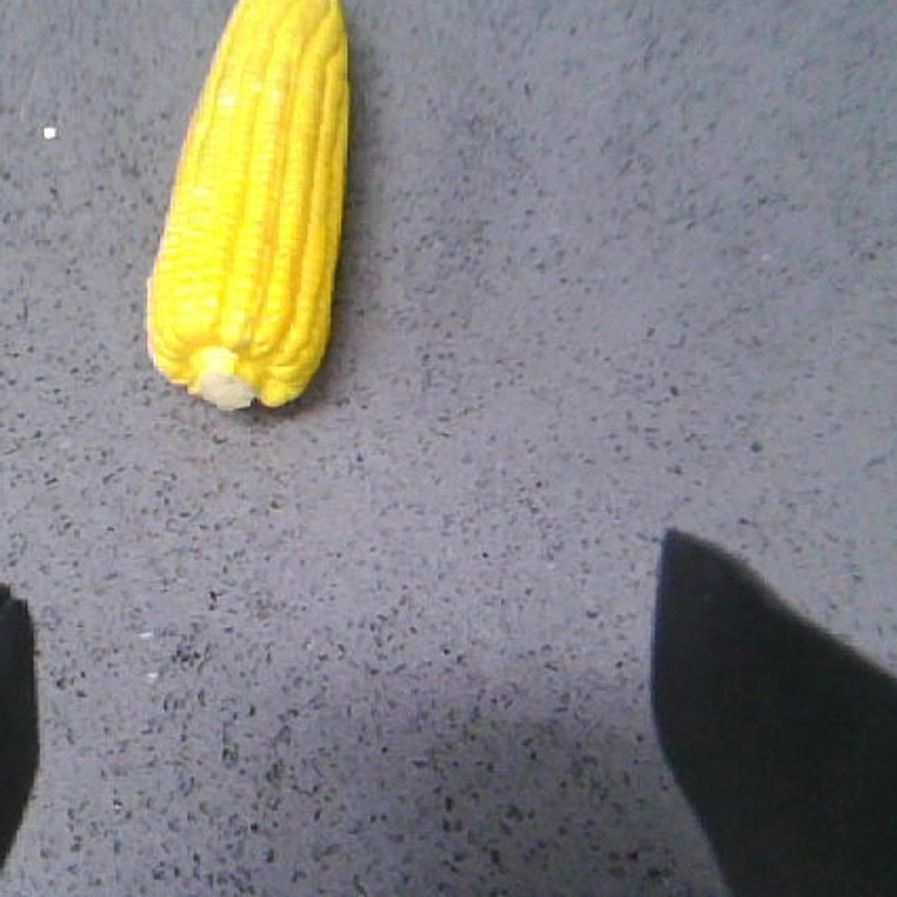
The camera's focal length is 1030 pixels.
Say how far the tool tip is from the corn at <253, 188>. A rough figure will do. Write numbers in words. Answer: Nineteen centimetres
